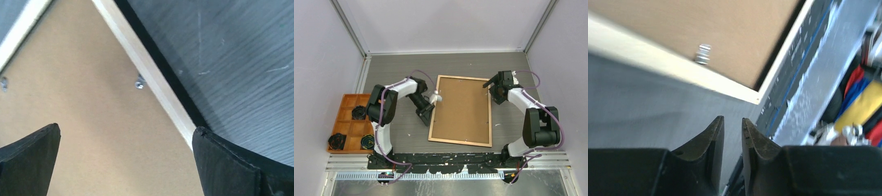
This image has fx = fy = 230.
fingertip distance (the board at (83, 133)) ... 0.123 m.
